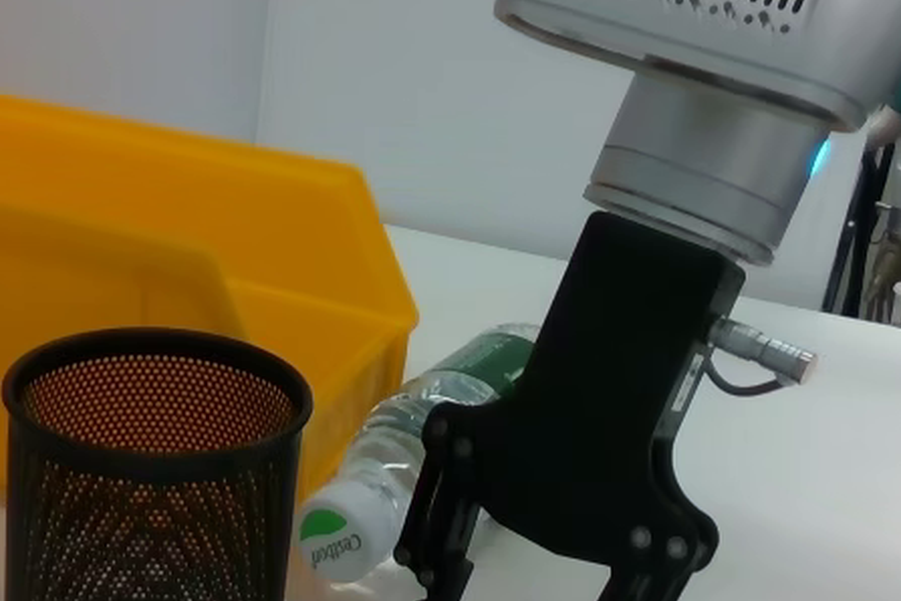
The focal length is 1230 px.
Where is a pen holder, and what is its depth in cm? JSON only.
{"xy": [140, 573], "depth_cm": 31.9}
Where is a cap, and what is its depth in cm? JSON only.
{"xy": [349, 523], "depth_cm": 40.1}
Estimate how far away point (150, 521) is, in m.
0.31
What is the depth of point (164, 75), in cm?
73.5
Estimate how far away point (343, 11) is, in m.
0.84
